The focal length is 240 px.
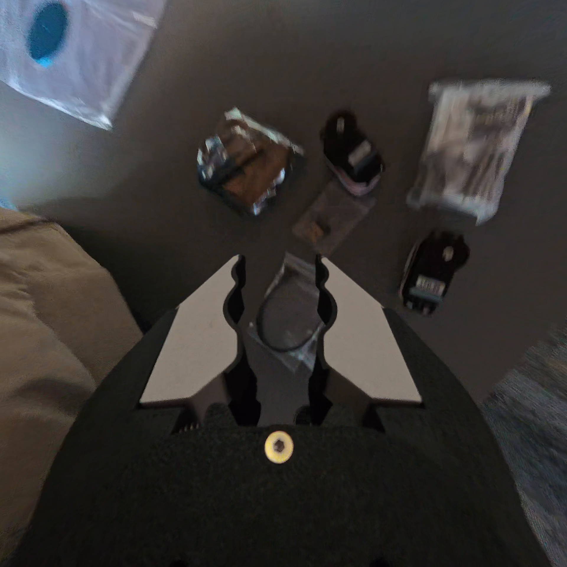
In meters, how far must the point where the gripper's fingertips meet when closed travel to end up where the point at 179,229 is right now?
0.154

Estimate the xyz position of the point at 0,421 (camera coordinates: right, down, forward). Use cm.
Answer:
(-15.0, 7.3, 12.6)

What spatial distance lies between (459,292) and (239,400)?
20.7 cm

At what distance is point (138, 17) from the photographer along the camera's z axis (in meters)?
0.271

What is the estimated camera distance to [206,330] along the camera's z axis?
0.083 metres

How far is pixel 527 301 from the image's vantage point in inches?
6.41

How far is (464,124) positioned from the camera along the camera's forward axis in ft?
0.498

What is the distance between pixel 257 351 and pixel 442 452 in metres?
0.185

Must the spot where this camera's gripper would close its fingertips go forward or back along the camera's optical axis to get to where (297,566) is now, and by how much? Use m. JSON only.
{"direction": "back", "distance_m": 0.116}

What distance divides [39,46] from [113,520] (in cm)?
55.2

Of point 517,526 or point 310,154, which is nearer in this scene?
point 517,526

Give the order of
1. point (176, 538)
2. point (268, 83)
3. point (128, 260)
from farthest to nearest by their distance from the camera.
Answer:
point (128, 260) > point (268, 83) > point (176, 538)

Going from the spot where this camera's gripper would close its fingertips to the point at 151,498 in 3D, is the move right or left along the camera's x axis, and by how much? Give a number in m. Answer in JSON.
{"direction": "left", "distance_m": 0.023}

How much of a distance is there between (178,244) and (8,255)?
12.7 centimetres

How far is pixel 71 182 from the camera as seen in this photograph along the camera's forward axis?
0.999 feet

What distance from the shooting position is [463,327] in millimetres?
174

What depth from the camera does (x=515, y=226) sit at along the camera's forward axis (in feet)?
0.541

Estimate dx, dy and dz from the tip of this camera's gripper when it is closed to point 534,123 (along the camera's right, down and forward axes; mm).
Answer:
(172, -94, 10)

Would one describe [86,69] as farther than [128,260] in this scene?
Yes

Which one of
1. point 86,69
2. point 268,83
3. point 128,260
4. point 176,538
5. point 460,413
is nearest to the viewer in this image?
point 176,538

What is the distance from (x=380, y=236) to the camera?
0.192 metres

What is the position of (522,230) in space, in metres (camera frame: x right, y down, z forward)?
(0.165, -0.037, 0.164)

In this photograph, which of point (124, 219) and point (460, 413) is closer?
point (460, 413)

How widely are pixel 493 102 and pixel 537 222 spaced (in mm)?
83

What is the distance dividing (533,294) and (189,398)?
0.723 feet

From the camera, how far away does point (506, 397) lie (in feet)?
2.549

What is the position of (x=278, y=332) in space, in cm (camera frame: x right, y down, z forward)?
(-0.5, 4.5, 21.8)
